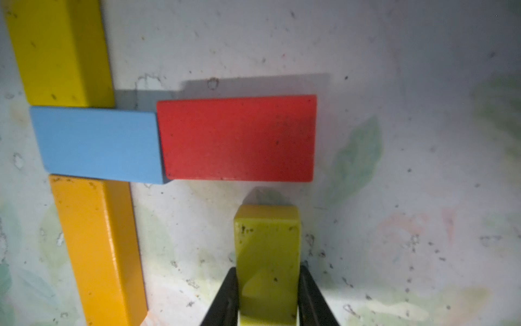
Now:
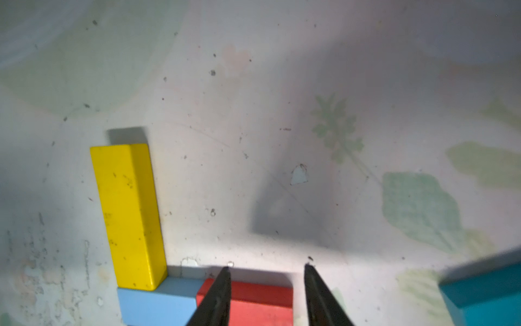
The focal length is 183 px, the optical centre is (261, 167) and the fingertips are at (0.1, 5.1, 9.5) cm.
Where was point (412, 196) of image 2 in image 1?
out of view
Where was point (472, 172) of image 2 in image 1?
out of view
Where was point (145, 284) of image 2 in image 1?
[71, 96]
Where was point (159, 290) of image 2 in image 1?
[97, 111]
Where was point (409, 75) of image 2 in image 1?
out of view
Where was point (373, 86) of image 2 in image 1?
out of view
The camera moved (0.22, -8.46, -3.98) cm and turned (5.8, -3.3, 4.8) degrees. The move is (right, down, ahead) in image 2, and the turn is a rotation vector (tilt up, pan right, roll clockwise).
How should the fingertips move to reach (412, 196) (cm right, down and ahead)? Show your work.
Same point in image 1: out of view, so can't triangulate
Depth by eye ≈ 9.7 cm
Right of the camera = (x - centre x) · depth / focal length = (412 - 261) · 9.7 / 183 = 8.0 cm
Down from the camera = (y - centre y) · depth / focal length = (196 - 167) · 9.7 / 183 = 1.5 cm
From the fingertips = (right, down, depth) - fingertips = (8.0, 1.5, 9.7) - (0.1, 5.1, 9.5) = (7.9, -3.6, 0.2) cm
Between the fingers? no
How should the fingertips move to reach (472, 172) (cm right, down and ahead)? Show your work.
Same point in image 1: out of view, so can't triangulate
Depth by eye ≈ 9.0 cm
Right of the camera = (x - centre x) · depth / focal length = (472 - 261) · 9.0 / 183 = 10.4 cm
Down from the camera = (y - centre y) · depth / focal length = (172 - 167) · 9.0 / 183 = 0.2 cm
From the fingertips = (right, down, depth) - fingertips = (10.4, 0.2, 9.0) - (0.1, 5.1, 9.5) = (10.3, -4.9, -0.5) cm
Between the fingers? no
